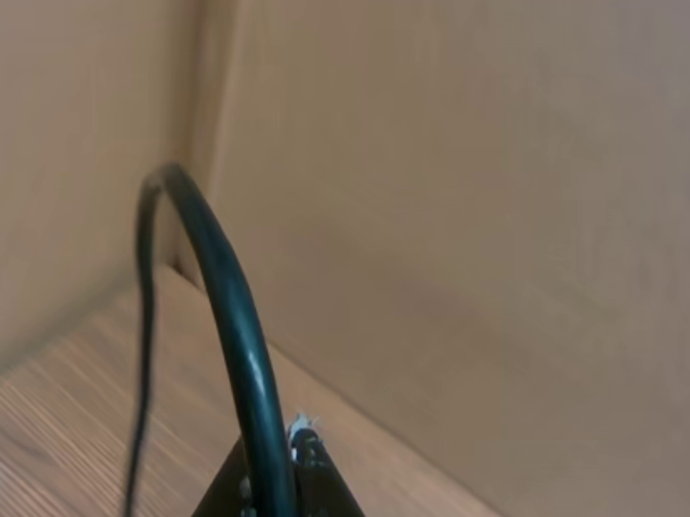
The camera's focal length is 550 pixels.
> distance camera the spot at pixel (272, 107)
Answer in m. Digits only.
0.478
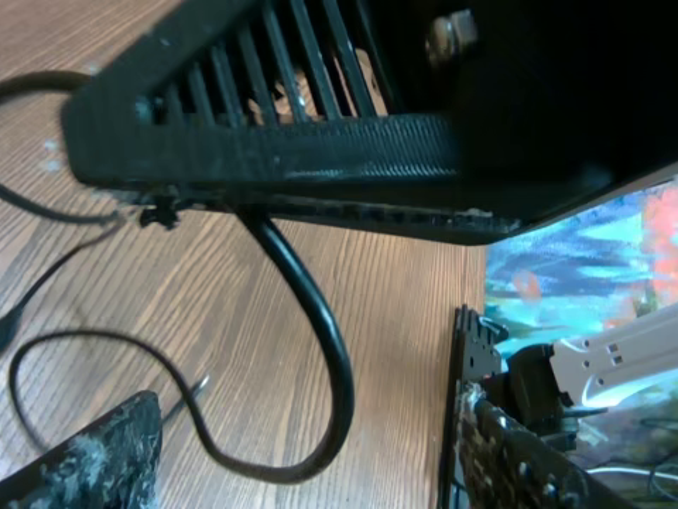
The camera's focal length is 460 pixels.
> distance camera the spot at pixel (206, 300)
Answer in m. Digits only.
0.452
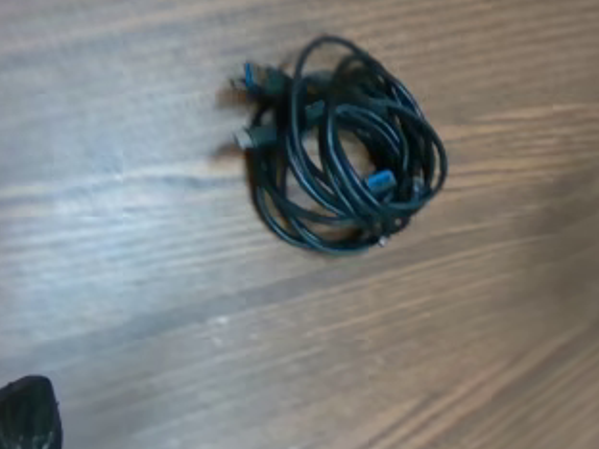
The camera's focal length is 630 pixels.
> distance camera the spot at pixel (73, 304)
Answer in m. Digits only.
0.303
